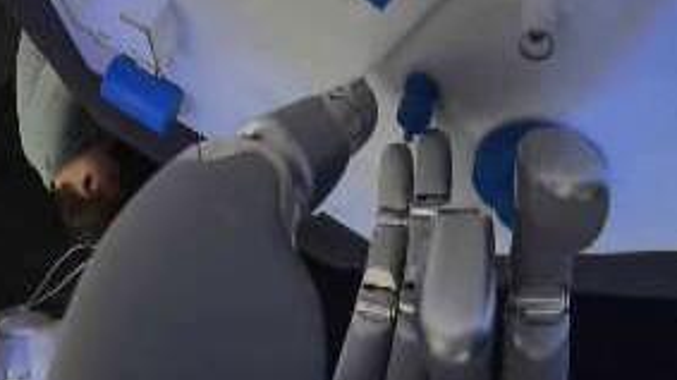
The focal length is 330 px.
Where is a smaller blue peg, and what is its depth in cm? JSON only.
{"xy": [417, 96], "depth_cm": 11.8}
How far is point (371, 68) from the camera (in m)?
0.13
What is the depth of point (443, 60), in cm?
11.1
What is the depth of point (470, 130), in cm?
13.8
